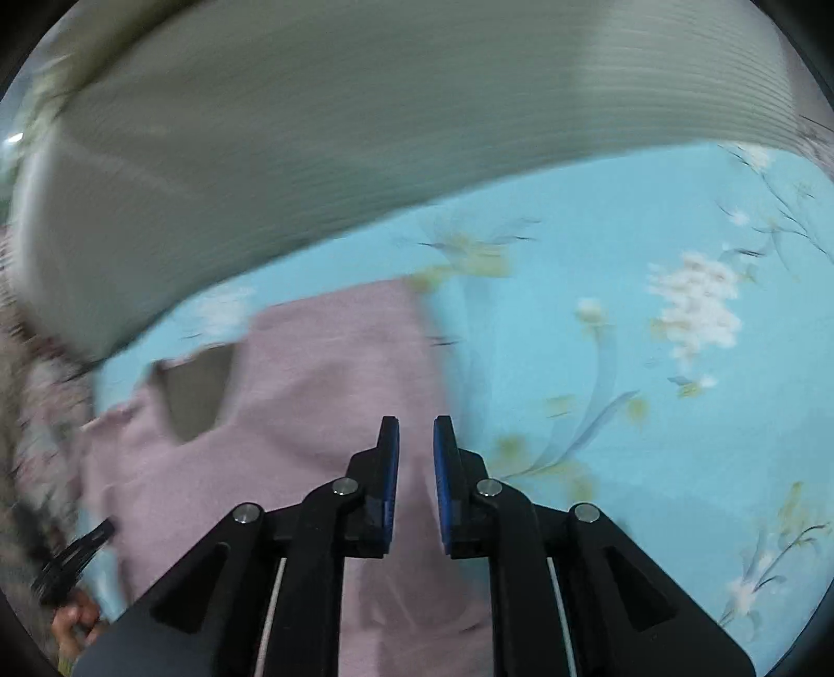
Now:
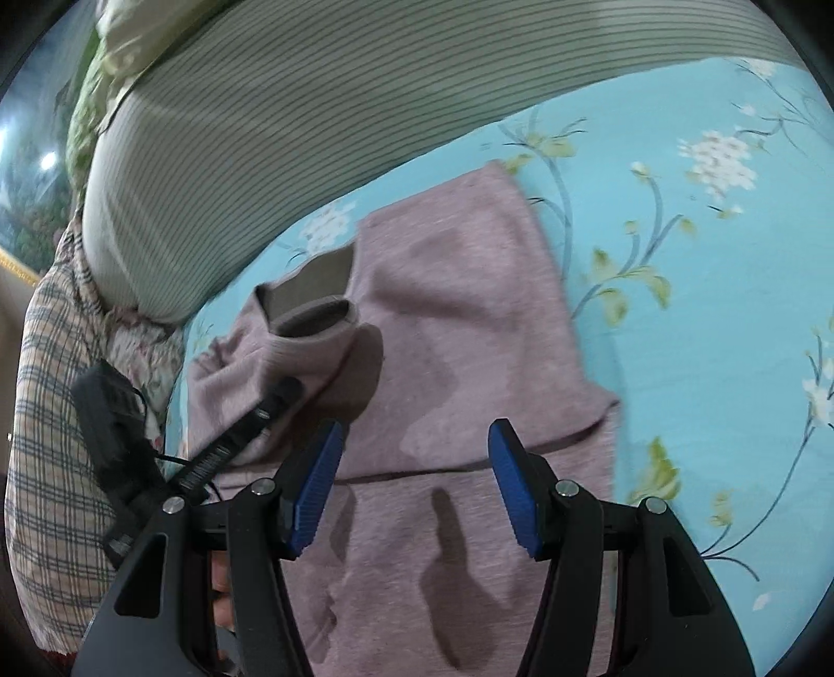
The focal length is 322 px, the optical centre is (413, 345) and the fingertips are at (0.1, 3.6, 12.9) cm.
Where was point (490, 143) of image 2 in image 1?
[405, 239]
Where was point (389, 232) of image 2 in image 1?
[277, 340]
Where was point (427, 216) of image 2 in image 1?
[317, 331]
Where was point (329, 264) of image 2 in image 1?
[221, 360]
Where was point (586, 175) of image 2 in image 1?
[519, 311]
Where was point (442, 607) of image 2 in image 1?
out of view
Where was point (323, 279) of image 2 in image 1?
[213, 377]
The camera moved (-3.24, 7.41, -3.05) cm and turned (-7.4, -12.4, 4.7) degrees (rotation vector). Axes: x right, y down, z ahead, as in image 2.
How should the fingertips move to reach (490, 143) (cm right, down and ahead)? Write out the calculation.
Same point in image 1: (405, 239)
Lens distortion: too large to triangulate
Estimated depth: about 23.5 cm
Right of the camera: about 6.7 cm
Down from the camera: about -17.6 cm
Offset = (right, down, depth) - fingertips = (6.7, -17.6, 23.5) - (0.1, 3.6, 12.9) = (6.6, -21.2, 10.6) cm
Between the fingers? no
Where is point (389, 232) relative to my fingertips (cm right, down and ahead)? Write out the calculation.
Same point in image 1: (277, 340)
Lens distortion: too large to triangulate
Estimated depth: about 28.0 cm
Right of the camera: about -2.2 cm
Down from the camera: about -10.3 cm
Offset = (right, down, depth) - fingertips = (-2.2, -10.3, 28.0) - (0.1, 3.6, 12.9) = (-2.3, -13.9, 15.1) cm
Between the fingers? no
